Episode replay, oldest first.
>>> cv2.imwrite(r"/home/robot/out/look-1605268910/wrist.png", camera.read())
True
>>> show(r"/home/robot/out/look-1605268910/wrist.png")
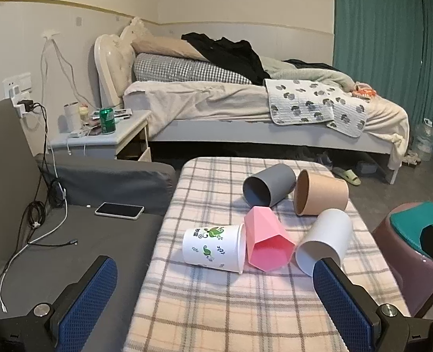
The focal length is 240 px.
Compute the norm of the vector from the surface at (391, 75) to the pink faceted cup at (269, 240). 3470 millimeters
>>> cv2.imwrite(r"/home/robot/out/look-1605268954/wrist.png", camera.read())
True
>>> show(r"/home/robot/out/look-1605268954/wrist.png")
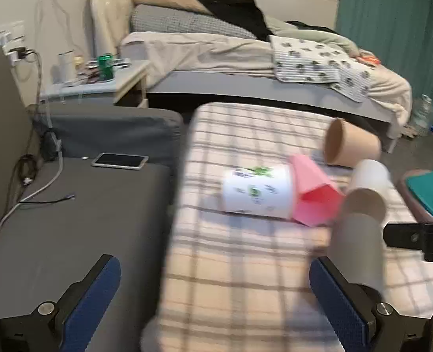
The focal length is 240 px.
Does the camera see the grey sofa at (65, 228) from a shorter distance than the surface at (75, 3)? yep
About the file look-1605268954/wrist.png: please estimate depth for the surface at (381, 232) 221 millimeters.
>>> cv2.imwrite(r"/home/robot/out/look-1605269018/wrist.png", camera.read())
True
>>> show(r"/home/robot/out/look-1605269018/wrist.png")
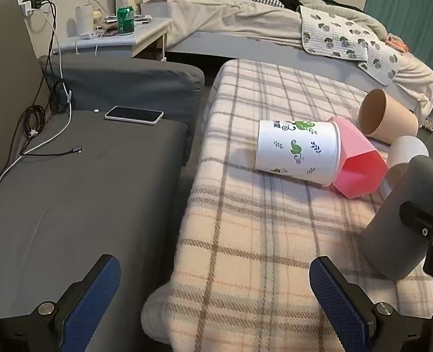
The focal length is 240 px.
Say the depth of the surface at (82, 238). That's 388 millimeters.
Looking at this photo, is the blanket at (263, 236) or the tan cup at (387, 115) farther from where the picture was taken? The more distant is the tan cup.
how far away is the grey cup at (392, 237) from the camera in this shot It's roughly 161 millimeters from the lens.
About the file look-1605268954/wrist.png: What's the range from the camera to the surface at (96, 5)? It's 956 millimeters away.
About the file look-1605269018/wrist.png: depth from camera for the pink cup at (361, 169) The pink cup at (361, 169) sits about 225 millimeters away.
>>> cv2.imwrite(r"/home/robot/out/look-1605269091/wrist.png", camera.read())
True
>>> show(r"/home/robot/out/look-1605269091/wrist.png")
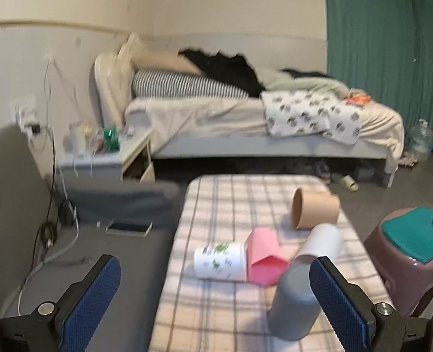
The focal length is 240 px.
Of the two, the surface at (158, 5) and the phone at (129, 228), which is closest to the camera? Should be the phone at (129, 228).
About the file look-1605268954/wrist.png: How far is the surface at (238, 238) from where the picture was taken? Roughly 279 millimeters.
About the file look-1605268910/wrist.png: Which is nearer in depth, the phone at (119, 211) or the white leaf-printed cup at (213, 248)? The white leaf-printed cup is in front.
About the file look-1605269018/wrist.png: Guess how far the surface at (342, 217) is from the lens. It's roughly 230 millimeters from the lens.
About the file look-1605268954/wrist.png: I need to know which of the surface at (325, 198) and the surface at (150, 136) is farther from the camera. Probably the surface at (150, 136).
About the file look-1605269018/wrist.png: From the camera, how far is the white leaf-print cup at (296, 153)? The camera is 223 millimeters from the white leaf-print cup at (296, 153).
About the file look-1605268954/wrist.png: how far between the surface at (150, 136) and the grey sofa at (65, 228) Approximately 360 millimeters.
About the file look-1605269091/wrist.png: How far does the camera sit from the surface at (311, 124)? I'd estimate 1416 millimeters.
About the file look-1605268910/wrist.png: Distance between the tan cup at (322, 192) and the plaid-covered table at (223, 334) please It's about 292 millimeters.
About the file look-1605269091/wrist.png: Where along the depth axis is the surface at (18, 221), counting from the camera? Looks like 583 millimeters.
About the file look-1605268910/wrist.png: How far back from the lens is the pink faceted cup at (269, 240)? I'd say 316 millimeters.
